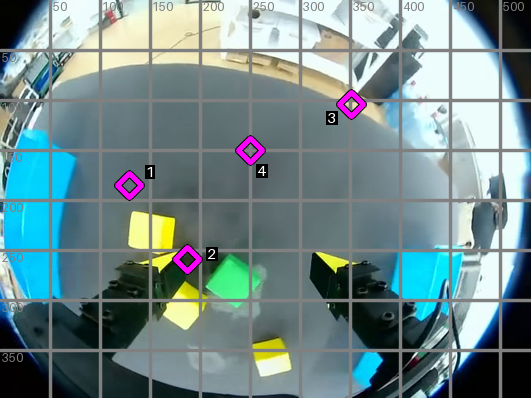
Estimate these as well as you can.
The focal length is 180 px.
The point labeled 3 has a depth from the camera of 112.1 centimeters.
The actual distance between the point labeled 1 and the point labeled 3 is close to 150.3 centimeters.
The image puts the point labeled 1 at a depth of 14.5 centimeters.
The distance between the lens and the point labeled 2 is 14.0 centimeters.
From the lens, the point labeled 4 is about 16.5 centimeters away.
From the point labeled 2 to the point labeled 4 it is 11.7 centimeters.
